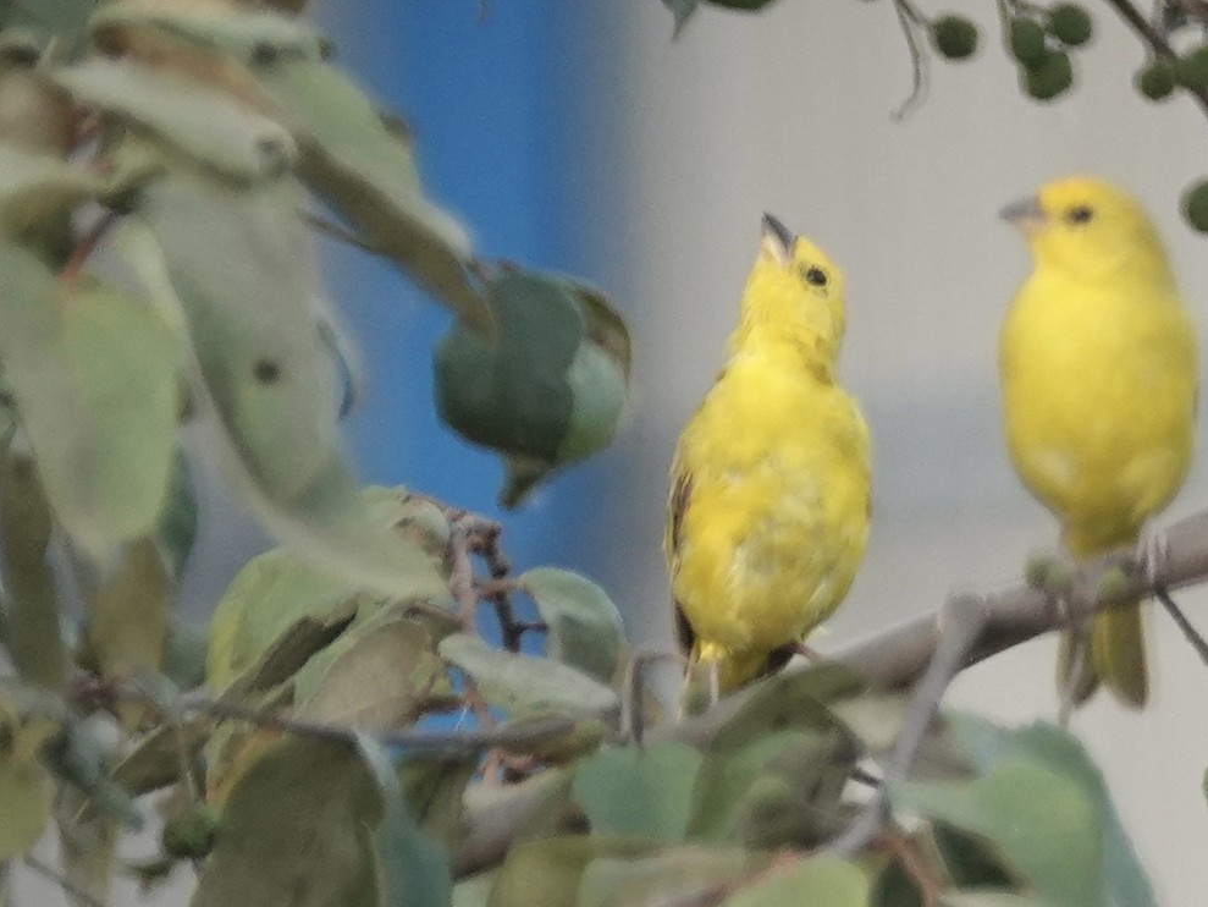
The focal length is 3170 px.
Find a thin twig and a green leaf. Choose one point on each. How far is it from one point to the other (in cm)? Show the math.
Thin twig: pixel (917, 715), depth ≈ 73.6 cm
Green leaf: pixel (266, 370), depth ≈ 61.8 cm
Gap across the image ≈ 15.7 cm
Depth gap = 73.6 − 61.8 = 11.8 cm
Distance = √(gap across the image² + depth gap²) = √(15.7² + 11.8²) = 19.6 cm
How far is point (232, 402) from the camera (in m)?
0.62
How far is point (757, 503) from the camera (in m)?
1.20
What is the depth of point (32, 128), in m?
0.65
